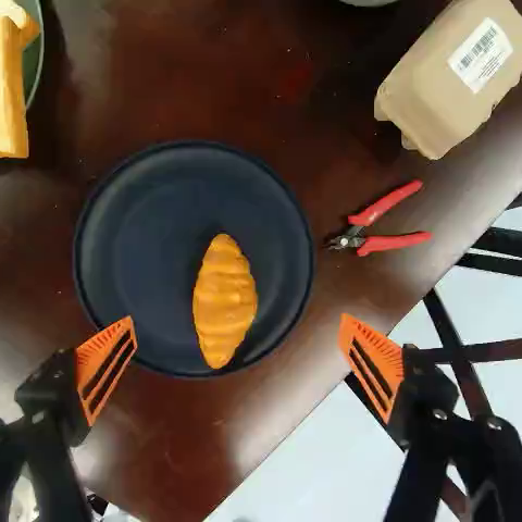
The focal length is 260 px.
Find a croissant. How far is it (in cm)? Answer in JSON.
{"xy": [224, 296], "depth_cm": 25.8}
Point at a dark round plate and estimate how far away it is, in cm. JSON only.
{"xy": [150, 222], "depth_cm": 28.9}
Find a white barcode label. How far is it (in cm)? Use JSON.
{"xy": [483, 53], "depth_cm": 21.8}
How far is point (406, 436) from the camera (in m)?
0.109
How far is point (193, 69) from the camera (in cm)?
27.1
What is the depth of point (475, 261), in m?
0.466
